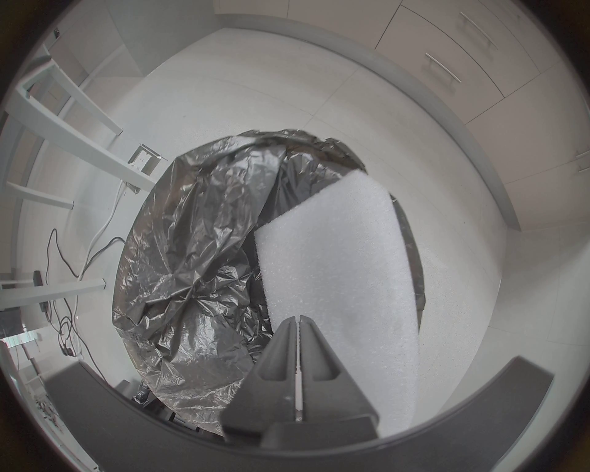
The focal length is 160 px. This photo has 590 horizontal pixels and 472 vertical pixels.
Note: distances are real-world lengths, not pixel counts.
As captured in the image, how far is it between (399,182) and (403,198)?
0.047 metres

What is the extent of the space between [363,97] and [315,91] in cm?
17.2

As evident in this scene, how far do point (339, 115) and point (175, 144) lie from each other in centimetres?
46.2

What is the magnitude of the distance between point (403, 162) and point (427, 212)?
0.170 meters

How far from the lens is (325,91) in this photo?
390 millimetres

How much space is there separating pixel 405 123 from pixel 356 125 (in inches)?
9.11

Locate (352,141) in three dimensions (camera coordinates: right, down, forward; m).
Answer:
(0.157, -0.257, 0.381)

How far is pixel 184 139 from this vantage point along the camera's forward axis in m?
0.323

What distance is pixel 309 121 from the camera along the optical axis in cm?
37.0

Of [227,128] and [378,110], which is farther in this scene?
[378,110]

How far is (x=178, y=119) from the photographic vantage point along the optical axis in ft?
1.062

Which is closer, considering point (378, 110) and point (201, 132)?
point (201, 132)

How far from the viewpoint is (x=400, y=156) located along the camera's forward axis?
0.400 meters

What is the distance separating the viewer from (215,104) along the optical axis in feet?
1.122

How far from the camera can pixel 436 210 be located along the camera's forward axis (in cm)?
40.3

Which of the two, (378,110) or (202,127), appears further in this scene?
(378,110)

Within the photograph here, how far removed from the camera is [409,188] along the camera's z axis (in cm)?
39.3

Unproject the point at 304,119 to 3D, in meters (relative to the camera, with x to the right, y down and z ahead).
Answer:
(0.023, -0.310, 0.368)

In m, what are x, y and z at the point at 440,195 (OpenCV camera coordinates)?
(0.490, -0.136, 0.413)

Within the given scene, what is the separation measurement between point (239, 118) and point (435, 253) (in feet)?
2.242

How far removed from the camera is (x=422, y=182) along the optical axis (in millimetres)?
404
